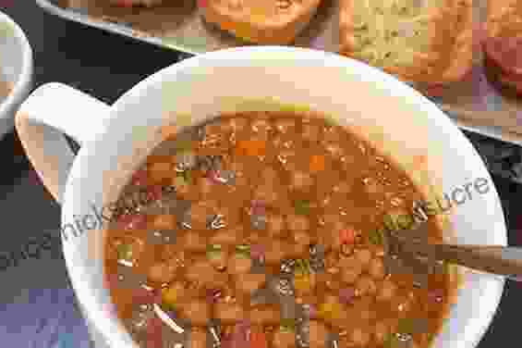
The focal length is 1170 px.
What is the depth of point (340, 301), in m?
0.329
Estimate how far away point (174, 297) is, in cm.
32.8
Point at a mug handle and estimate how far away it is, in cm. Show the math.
Pixel: (54, 128)
Edges: (43, 185), (69, 87)
Apparent size = sqrt((69 - 43)**2 + (185 - 87)**2) = 101 px
Real size ~ 2.9 cm
Distance = focal length * real size / apparent size = 1170 * 2.9 / 101 = 33.6 cm
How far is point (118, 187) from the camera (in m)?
0.344
